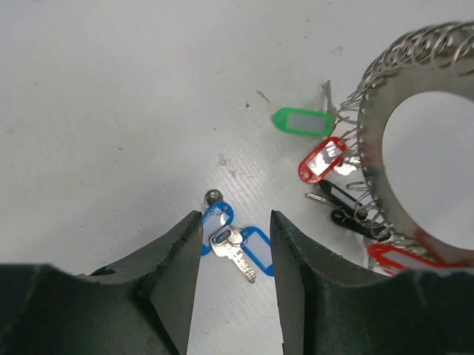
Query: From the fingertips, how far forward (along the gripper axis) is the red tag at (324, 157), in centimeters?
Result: Looking down the gripper's axis, the fingertips are behind the red tag at (324, 157) by 9.7 cm.
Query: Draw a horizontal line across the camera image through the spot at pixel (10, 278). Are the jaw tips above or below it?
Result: In the camera image, the jaw tips are above the spot at pixel (10, 278).
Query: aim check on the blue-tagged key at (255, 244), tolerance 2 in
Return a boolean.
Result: False
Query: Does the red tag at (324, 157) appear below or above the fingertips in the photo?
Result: The red tag at (324, 157) appears above the fingertips in the photo.
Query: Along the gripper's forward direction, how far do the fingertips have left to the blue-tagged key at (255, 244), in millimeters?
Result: Measured along the approach axis, the fingertips are short of the blue-tagged key at (255, 244) by 32 mm.
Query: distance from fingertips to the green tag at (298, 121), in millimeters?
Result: The separation between the fingertips and the green tag at (298, 121) measures 138 mm.
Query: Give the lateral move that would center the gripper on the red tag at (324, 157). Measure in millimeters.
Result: I need to move sideways to line up with the red tag at (324, 157), and the move is 75 mm right.
